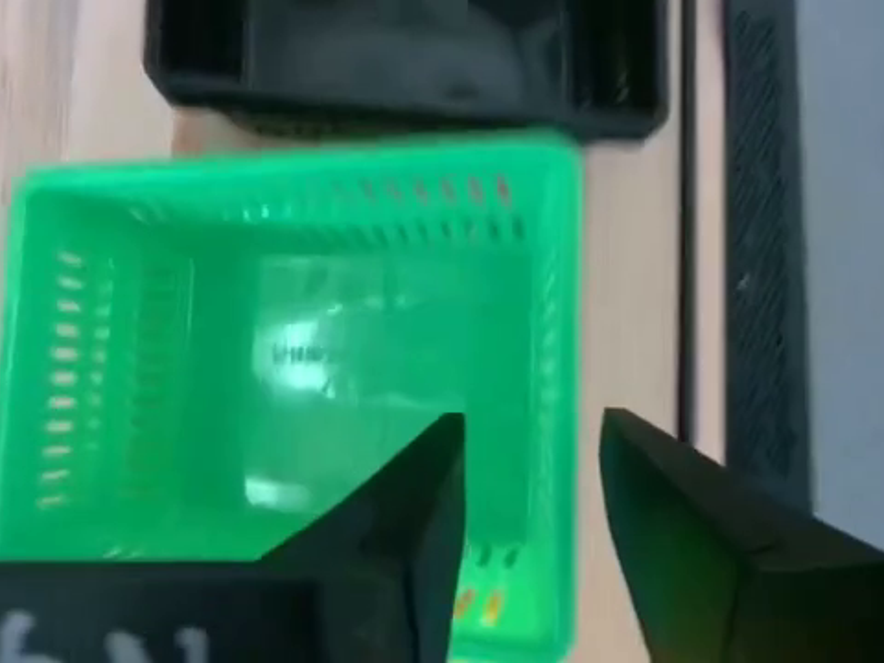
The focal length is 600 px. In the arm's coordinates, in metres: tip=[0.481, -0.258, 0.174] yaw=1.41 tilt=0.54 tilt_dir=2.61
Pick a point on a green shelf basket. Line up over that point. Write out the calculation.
Green shelf basket: at (277, 369)
Spot straight below the gripper: (417, 425)
Offset right in the image ≈ -0.059 m
Offset up in the image ≈ 0.022 m
Image right, in the arm's axes = (cos(yaw), sin(yaw)) = (cos(1.41), sin(1.41)) = (0.160, 0.987)
Image up, in the arm's axes = (-sin(yaw), cos(yaw)) = (-0.987, 0.160)
Move = offset right × image right + offset up × image up = -0.059 × (0.160, 0.987) + 0.022 × (-0.987, 0.160) = (-0.031, -0.055) m
Goal = tip + move = (0.481, -0.258) + (-0.031, -0.055) = (0.450, -0.313) m
Length of the move = √((-0.031)² + (-0.055)²) = 0.063 m
Lined up before the move (within 0.02 m)? 0.063 ≥ 0.02, so no
